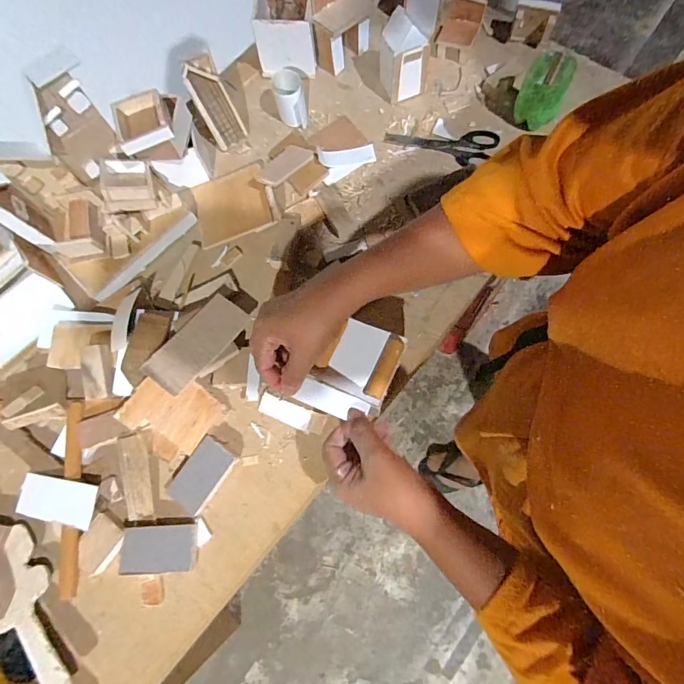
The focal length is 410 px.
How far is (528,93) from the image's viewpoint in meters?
0.514

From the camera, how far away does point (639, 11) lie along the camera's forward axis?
63.27 inches

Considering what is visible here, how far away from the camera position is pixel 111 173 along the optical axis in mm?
532

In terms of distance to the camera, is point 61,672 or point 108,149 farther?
point 108,149

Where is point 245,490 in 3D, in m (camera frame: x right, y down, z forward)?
(-0.107, 0.164, 0.452)

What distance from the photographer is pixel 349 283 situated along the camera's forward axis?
35.2 cm

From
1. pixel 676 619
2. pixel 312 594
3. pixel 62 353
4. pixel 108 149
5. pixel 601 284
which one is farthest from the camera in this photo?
pixel 312 594

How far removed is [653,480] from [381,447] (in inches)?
7.72

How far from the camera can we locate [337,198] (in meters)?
0.539

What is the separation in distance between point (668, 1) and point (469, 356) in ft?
5.349

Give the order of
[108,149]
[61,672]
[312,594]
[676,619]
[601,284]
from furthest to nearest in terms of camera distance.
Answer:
[312,594]
[108,149]
[61,672]
[601,284]
[676,619]

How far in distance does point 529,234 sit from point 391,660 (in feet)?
3.834

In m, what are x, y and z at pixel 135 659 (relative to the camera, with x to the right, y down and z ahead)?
(-0.211, 0.324, 0.417)

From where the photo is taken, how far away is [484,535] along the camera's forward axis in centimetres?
35.1

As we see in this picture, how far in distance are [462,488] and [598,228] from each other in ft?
3.151

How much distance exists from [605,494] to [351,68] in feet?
2.107

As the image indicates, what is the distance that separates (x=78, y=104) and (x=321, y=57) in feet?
1.110

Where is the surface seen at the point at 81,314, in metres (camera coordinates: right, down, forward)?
(-0.326, -0.034, 0.511)

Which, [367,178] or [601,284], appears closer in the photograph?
[601,284]

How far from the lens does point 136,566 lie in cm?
41.5

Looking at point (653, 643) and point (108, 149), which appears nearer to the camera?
point (653, 643)

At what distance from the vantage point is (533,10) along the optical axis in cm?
56.5

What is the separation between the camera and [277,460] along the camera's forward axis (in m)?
0.459
